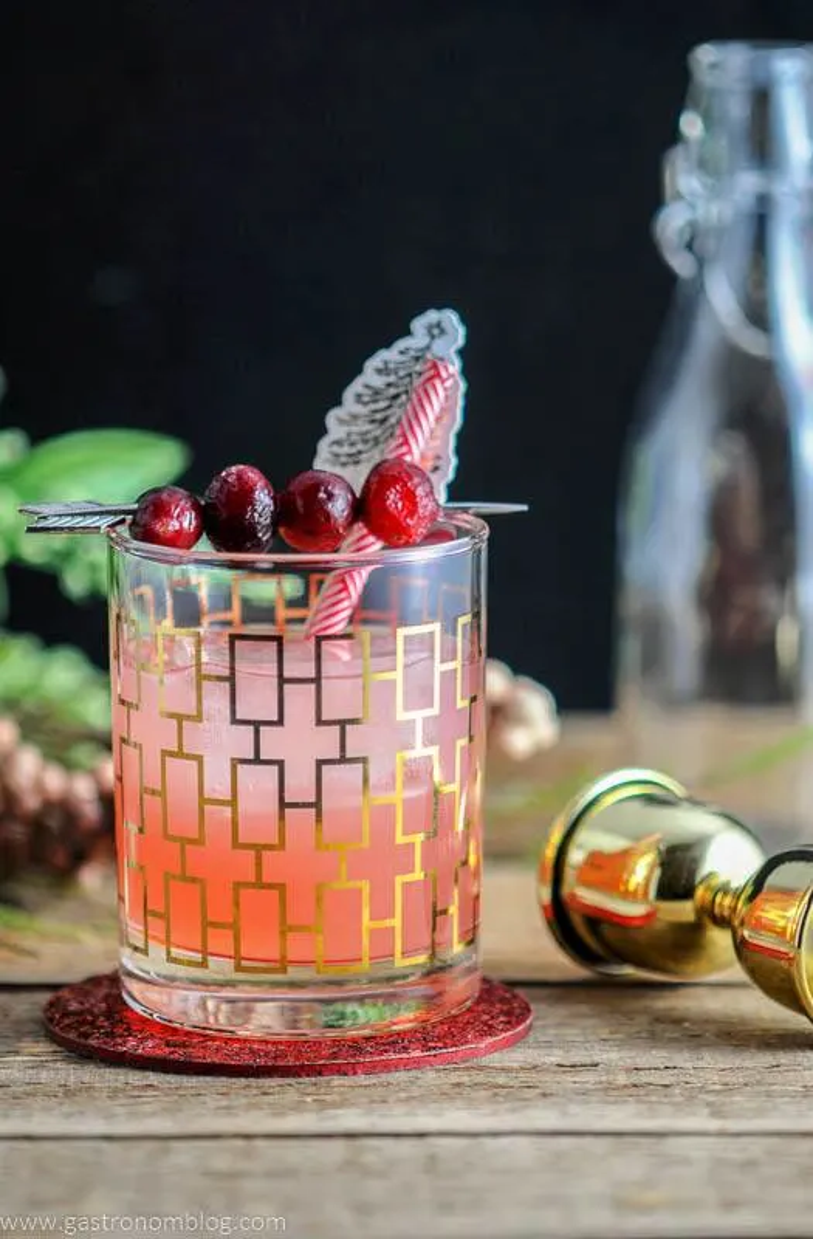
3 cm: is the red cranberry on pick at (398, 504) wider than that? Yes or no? No.
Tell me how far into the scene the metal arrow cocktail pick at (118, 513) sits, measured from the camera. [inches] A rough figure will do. Approx. 26 in.
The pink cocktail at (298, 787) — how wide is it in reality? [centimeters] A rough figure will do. Approx. 8 cm.
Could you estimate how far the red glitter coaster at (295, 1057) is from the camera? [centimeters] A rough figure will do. Approx. 64 cm.
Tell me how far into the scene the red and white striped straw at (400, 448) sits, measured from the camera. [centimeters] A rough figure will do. Approx. 66 cm.
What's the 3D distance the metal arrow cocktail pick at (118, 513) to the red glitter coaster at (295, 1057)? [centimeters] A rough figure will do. Approx. 12 cm.
